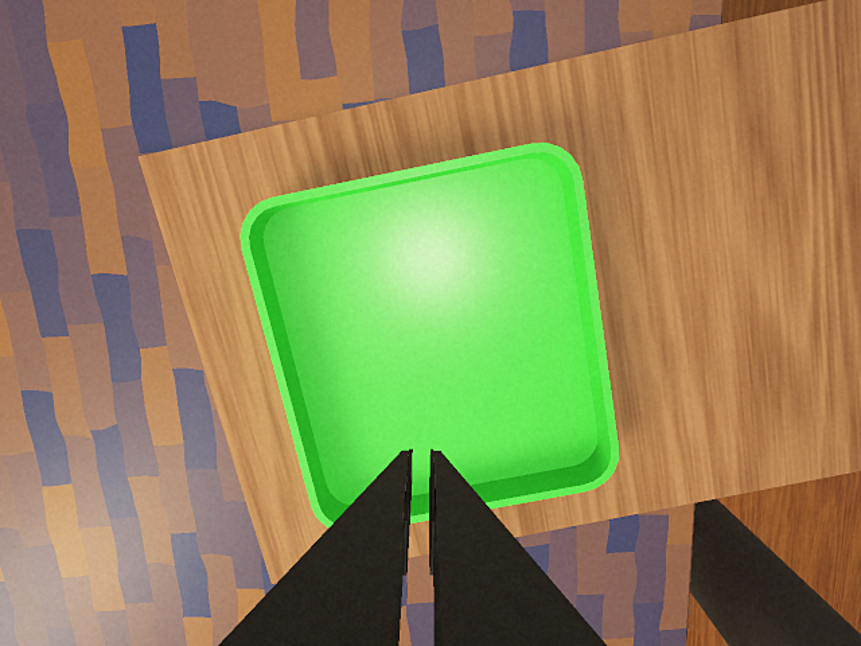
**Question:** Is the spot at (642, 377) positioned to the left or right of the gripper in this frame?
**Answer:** right

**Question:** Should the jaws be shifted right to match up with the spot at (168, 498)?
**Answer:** no

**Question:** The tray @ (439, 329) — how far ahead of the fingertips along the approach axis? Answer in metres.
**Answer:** 0.141m

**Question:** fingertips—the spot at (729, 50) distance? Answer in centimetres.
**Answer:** 27.6cm

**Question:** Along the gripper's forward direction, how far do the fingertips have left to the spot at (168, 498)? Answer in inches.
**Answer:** 5.6in

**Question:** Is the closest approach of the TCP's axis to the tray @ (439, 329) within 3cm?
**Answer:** yes

